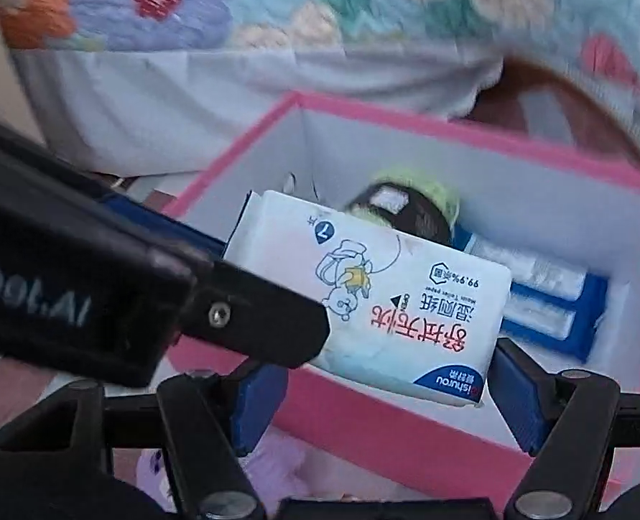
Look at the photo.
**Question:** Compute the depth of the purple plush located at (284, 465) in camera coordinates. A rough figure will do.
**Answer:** ~29 cm

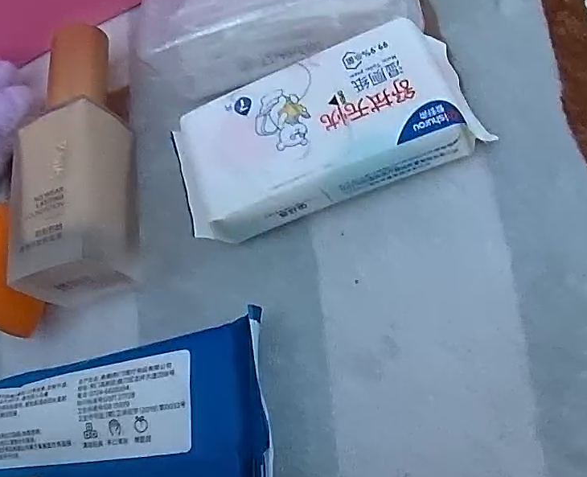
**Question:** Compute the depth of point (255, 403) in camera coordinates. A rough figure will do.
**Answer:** ~16 cm

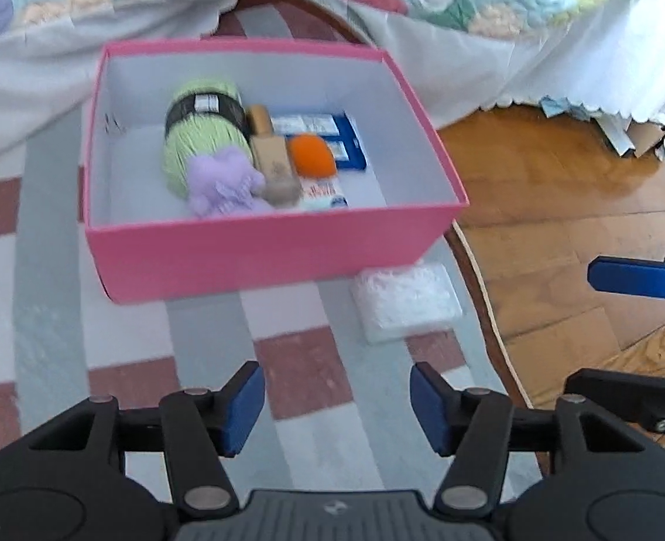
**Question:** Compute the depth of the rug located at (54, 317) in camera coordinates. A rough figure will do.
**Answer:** ~30 cm

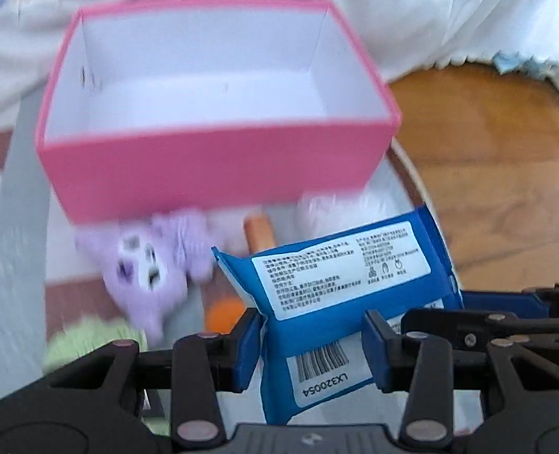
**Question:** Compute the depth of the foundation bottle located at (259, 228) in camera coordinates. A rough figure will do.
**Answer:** ~32 cm

